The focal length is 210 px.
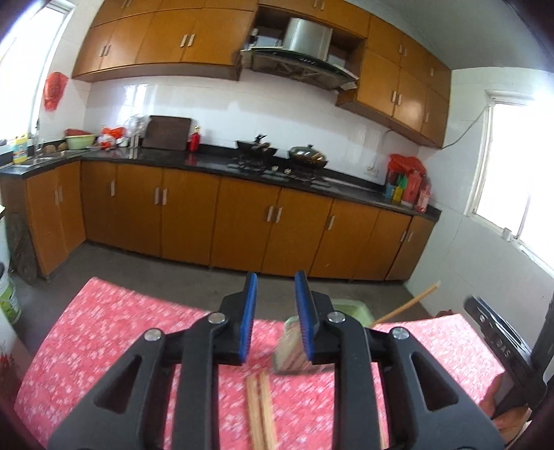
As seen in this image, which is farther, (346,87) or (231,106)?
(231,106)

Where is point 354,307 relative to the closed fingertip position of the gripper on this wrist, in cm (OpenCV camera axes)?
(12.8, 9.9, 18.6)

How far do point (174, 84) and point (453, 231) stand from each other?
2714 mm

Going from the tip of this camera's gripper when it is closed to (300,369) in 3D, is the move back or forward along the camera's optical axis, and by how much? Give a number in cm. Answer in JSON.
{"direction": "forward", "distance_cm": 17.3}

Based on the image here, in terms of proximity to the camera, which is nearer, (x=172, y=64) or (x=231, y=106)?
(x=172, y=64)

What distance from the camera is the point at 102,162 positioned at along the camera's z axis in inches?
40.70

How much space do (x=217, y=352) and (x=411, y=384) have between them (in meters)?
0.07

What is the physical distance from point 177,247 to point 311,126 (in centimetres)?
143.8

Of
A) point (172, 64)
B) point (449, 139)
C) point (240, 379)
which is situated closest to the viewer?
point (240, 379)

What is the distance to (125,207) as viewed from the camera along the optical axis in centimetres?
119.0

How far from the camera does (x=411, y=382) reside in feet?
0.14

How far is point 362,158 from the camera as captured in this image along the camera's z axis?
6.029 feet

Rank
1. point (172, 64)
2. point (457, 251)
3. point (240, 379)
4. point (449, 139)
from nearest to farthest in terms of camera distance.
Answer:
point (240, 379), point (172, 64), point (457, 251), point (449, 139)

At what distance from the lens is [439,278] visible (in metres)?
1.45

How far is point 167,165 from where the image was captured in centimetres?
113.5

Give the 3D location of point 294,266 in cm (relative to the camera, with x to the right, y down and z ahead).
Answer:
(13.7, 29.3, 154.8)

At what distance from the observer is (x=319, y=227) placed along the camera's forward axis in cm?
143.9

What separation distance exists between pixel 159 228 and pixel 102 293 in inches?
41.26

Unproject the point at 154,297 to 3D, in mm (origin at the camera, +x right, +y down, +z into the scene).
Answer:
(-736, 431, 1086)

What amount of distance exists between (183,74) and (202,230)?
4.250ft

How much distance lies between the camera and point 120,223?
122.6 centimetres

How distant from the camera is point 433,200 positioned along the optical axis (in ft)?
5.38

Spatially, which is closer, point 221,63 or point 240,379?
point 240,379

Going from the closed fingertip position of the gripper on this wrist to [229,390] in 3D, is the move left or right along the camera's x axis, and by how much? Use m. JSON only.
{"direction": "left", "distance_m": 0.073}

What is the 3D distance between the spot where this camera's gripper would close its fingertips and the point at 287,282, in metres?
1.51

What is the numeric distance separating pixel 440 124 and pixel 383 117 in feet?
2.30

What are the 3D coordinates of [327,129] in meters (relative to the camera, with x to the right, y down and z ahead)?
(0.446, -0.845, 1.701)
